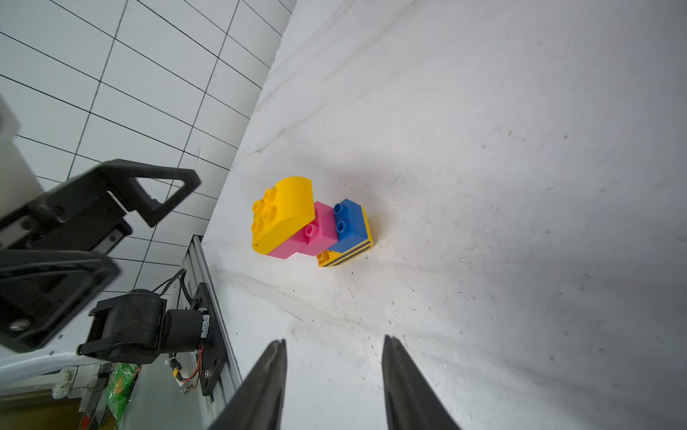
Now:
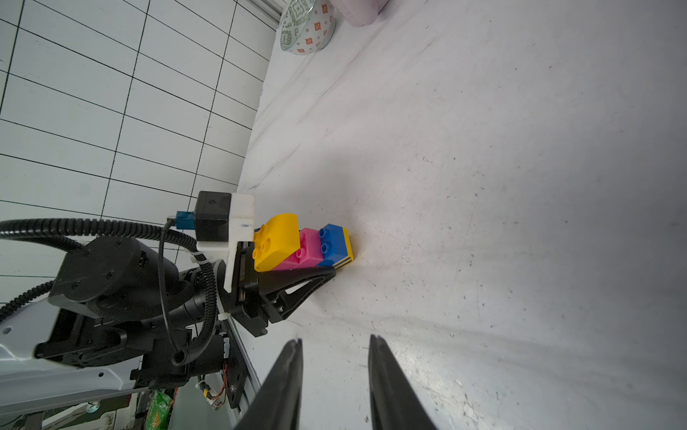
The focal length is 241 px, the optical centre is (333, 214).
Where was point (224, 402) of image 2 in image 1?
[195, 386]
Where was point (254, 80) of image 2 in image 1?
[271, 31]
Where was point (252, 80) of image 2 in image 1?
[269, 31]
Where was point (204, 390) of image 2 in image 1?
[174, 369]
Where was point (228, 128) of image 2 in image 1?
[235, 81]
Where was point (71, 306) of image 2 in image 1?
moved
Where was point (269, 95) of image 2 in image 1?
[288, 49]
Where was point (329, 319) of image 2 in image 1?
[340, 319]
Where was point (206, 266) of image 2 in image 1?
moved
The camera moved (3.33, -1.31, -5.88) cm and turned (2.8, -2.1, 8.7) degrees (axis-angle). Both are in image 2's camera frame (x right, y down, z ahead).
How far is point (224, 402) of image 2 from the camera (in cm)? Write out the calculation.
In image 1: (195, 386)
Lens distortion: small, but non-square pixels can throw off triangulation
Depth ≈ 44.9 cm
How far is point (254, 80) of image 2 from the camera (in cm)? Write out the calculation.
In image 1: (271, 31)
Lens distortion: small, but non-square pixels can throw off triangulation
Depth ≈ 69.6 cm
